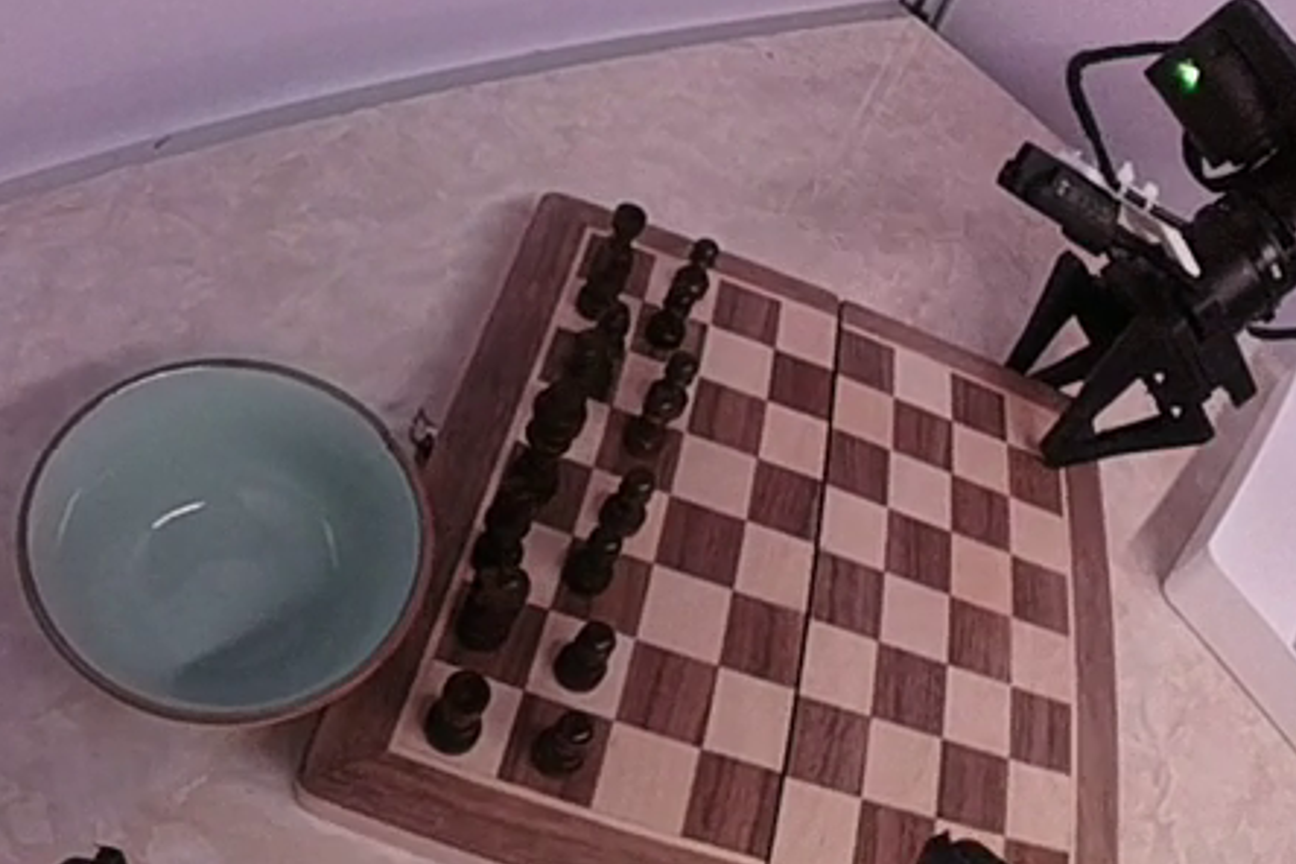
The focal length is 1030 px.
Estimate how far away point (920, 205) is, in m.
0.570
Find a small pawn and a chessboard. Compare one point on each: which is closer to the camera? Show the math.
Small pawn: pixel (456, 716), depth: about 30.1 cm
Chessboard: pixel (850, 605), depth: about 36.3 cm
Compare the depths: 30.1 < 36.3
Answer: small pawn
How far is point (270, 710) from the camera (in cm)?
26.4
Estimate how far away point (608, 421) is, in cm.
39.5
